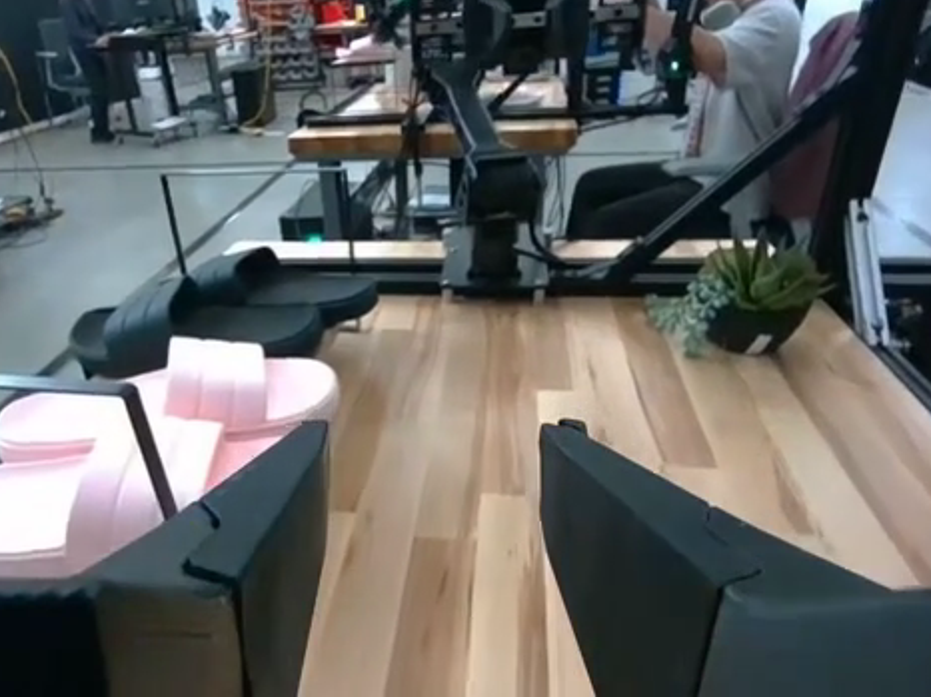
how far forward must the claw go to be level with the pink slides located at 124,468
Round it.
9 inches
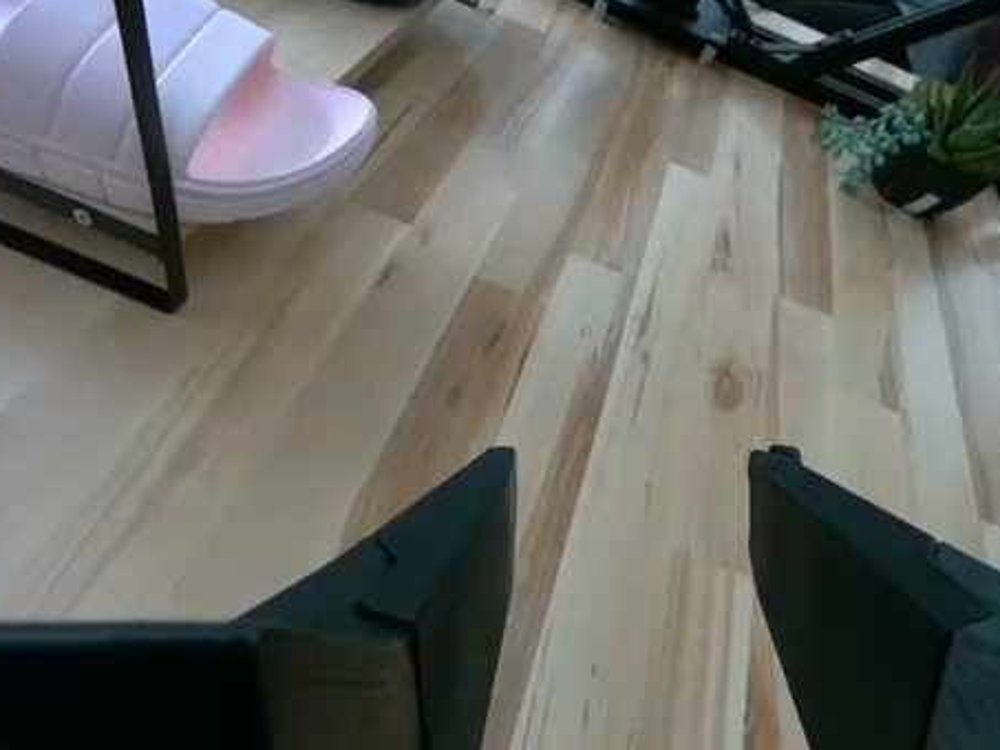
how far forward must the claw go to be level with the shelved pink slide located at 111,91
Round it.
7 inches
